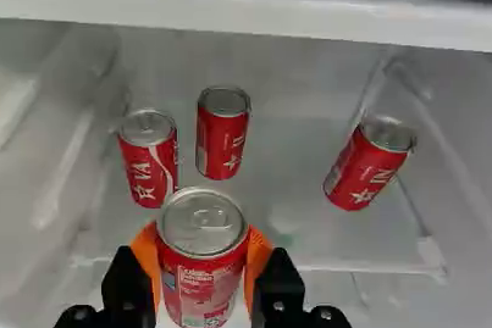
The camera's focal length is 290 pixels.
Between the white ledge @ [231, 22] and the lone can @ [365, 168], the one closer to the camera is the white ledge.
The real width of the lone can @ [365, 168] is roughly 5.7 centimeters.
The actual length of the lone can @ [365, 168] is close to 10.9 centimeters.
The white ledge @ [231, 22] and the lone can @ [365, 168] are 23.1 centimeters apart.
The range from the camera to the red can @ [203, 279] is 16.5 centimeters.
